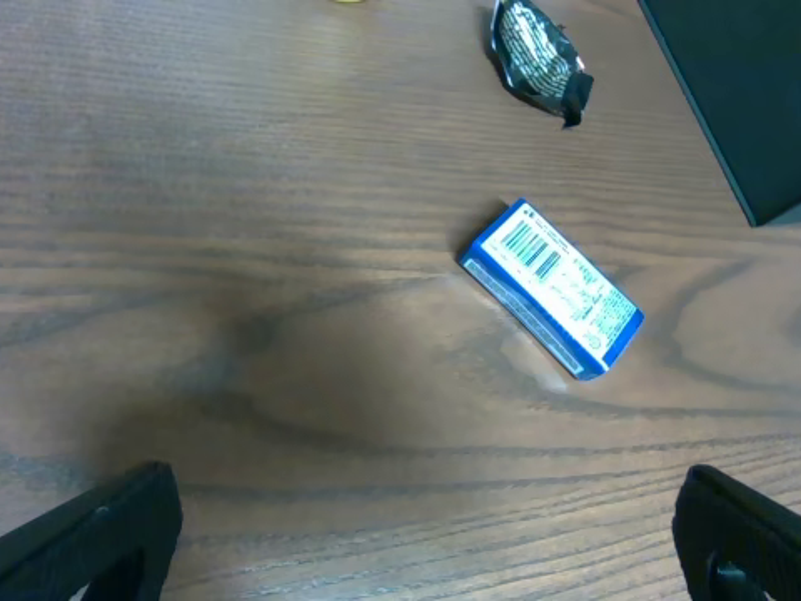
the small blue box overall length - 7.5 centimeters
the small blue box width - 3.9 centimeters
